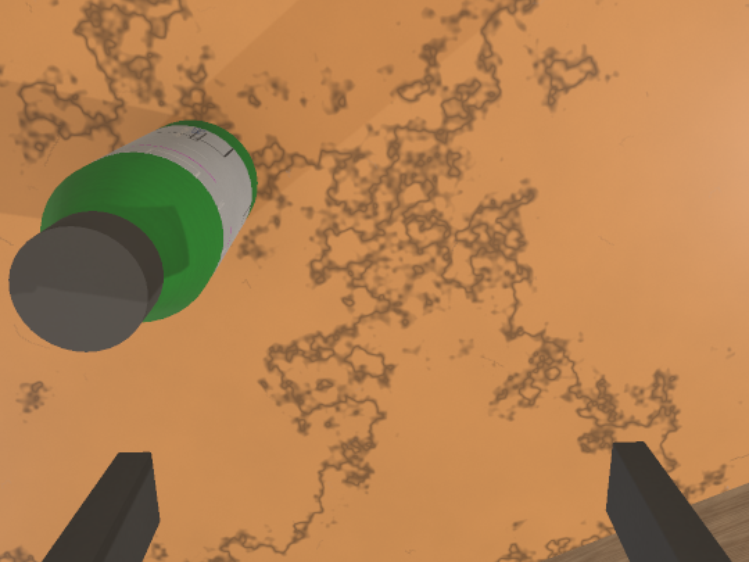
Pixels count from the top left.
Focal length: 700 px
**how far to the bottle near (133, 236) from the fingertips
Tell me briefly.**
0.086 m.

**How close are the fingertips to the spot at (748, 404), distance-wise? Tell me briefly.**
Approximately 0.250 m.

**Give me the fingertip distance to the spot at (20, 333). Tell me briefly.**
0.224 m away.

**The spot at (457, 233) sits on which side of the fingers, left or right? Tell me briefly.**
Right, as far as I can tell.

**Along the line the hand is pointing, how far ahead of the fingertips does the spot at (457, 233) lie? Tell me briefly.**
About 0.168 m, forward only.

